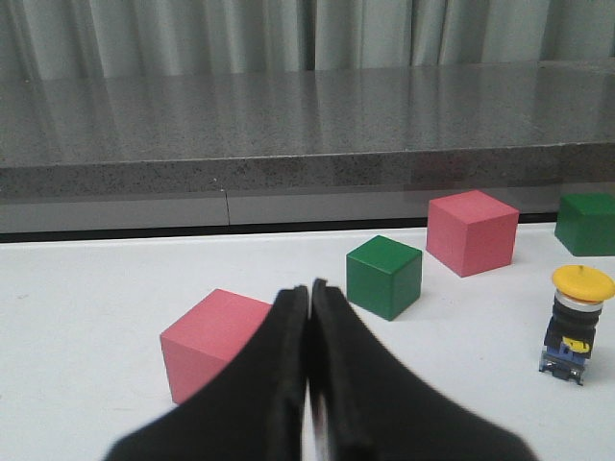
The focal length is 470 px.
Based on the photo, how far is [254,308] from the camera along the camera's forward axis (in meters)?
0.333

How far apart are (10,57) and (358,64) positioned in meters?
0.847

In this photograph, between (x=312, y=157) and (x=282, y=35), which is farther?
(x=282, y=35)

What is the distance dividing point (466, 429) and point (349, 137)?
0.532 meters

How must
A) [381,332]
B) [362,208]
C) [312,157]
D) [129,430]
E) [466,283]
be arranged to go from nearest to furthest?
[129,430] → [381,332] → [466,283] → [312,157] → [362,208]

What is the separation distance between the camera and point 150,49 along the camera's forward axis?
1152mm

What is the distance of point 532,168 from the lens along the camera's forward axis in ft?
1.718

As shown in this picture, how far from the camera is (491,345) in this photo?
14.89 inches

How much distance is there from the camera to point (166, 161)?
529 mm

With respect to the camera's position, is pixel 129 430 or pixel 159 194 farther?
pixel 159 194

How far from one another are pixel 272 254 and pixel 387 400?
46.0 centimetres

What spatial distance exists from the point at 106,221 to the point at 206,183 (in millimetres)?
141

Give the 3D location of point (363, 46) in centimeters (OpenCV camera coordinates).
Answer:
(12.9, -38.0, 110.5)

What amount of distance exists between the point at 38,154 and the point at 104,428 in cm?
38.6

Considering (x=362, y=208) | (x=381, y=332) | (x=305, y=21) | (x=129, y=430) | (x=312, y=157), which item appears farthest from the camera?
(x=305, y=21)

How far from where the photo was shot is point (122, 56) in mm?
1157

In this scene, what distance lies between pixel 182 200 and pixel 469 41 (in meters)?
0.856

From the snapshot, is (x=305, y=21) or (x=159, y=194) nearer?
(x=159, y=194)

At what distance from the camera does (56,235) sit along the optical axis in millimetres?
585

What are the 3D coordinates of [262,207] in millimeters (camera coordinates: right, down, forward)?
(-55, -2, 567)

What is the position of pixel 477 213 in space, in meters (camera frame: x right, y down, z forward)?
(0.162, 0.004, 0.454)

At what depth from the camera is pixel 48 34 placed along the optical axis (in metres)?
1.110

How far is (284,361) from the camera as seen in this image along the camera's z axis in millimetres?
82
